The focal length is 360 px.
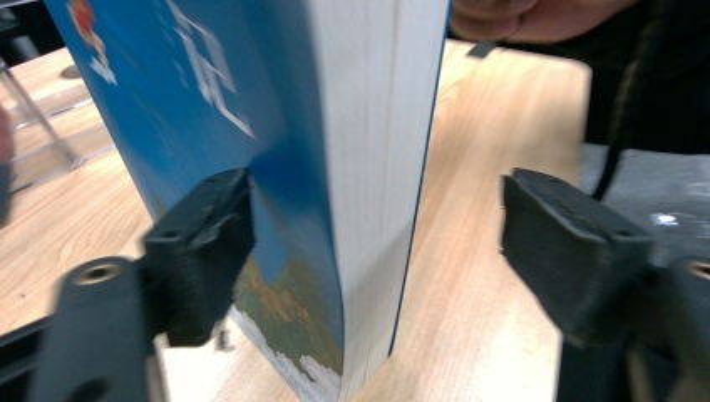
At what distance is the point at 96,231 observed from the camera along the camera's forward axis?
236 millimetres

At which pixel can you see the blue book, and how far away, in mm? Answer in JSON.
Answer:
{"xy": [277, 151], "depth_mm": 82}

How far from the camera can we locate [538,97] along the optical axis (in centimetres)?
35.0

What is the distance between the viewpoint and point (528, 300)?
0.195 meters

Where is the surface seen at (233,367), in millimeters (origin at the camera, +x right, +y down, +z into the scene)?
(-57, 80, 173)

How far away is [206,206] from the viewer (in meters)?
0.077

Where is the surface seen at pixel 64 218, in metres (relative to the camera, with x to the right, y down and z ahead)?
(-0.197, 0.012, 0.245)

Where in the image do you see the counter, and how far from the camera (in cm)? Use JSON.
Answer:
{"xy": [478, 277], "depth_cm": 20.6}

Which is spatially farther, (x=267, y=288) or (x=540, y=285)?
(x=267, y=288)

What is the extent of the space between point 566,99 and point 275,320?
0.344 metres

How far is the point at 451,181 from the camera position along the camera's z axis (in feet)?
0.867

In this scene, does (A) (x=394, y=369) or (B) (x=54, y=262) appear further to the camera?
(B) (x=54, y=262)

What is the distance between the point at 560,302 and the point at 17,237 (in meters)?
0.306

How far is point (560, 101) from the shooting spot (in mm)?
344

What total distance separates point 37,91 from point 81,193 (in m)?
0.210

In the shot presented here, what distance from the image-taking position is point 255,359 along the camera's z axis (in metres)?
0.176

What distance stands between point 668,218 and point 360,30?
54.79 inches

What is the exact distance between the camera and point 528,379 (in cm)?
16.6

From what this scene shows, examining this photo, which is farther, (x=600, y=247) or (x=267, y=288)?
(x=267, y=288)
